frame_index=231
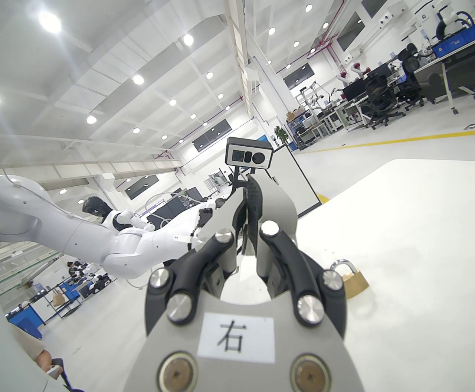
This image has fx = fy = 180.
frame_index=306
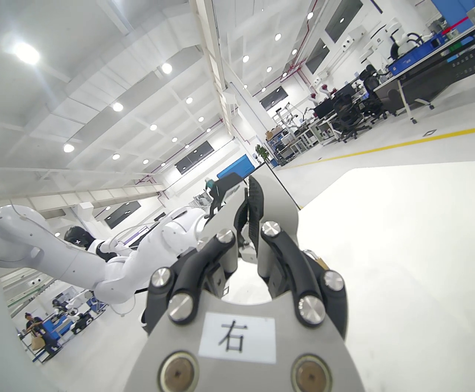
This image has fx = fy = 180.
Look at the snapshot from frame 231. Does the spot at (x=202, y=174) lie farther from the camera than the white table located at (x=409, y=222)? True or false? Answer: true
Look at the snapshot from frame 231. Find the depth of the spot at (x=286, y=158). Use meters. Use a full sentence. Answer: The spot at (x=286, y=158) appears at a camera distance of 2.18 metres.
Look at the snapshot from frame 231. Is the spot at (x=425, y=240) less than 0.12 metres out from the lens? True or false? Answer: false
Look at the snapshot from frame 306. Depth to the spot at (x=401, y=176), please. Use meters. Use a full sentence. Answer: The camera sees the spot at (x=401, y=176) at a depth of 0.40 metres.
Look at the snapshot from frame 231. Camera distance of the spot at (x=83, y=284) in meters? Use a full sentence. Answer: The spot at (x=83, y=284) sits 4.79 metres from the camera.
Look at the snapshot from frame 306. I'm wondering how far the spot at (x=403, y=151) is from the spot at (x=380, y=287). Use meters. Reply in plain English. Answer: Straight-line distance, the spot at (x=380, y=287) to the spot at (x=403, y=151): 2.40 metres.
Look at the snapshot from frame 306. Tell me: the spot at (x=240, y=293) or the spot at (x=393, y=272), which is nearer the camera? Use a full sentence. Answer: In the comparison between the spot at (x=240, y=293) and the spot at (x=393, y=272), the closer to the camera is the spot at (x=393, y=272).
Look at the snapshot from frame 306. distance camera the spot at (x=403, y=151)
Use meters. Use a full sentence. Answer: Along the camera's viewing axis, the spot at (x=403, y=151) is 1.90 metres out.
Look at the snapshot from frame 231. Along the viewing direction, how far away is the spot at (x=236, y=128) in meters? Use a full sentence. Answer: In camera coordinates, the spot at (x=236, y=128) has a depth of 6.79 metres.
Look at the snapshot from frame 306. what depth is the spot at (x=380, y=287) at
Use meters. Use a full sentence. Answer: Seen from the camera, the spot at (x=380, y=287) lies at a depth of 0.24 metres.
